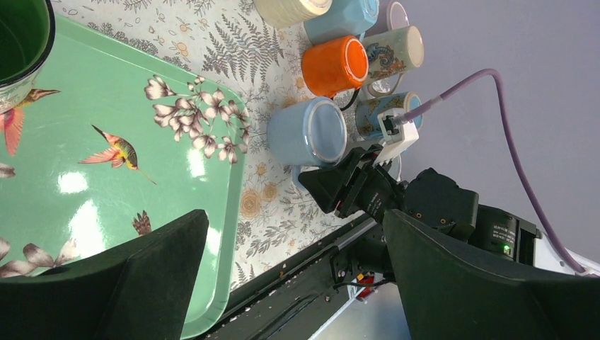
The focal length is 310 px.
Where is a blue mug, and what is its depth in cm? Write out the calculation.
Pixel: (351, 15)
Edges: (304, 25), (378, 16)
Size in the image = √((378 − 304)² + (25 − 16)²) = 75 px
True size ≈ 12.6 cm
Depth = focal length × true size / size in the image = 310 × 12.6 / 75 = 52.1 cm
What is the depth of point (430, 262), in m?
0.097
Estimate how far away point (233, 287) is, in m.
0.416
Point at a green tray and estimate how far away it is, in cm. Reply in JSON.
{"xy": [73, 201], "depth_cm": 28.3}
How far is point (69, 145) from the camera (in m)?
0.282
